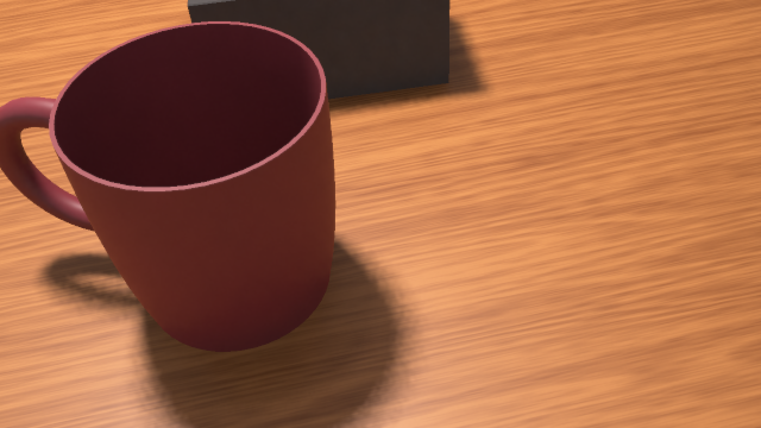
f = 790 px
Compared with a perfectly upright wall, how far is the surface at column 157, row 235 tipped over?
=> 1°.
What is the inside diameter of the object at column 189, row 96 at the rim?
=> 0.078 meters.
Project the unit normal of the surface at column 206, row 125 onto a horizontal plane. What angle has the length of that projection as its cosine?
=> 4°.
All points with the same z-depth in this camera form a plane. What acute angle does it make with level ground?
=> 45°.
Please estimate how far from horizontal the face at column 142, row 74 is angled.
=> 89°.
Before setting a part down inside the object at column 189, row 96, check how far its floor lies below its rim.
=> 0.079 meters.
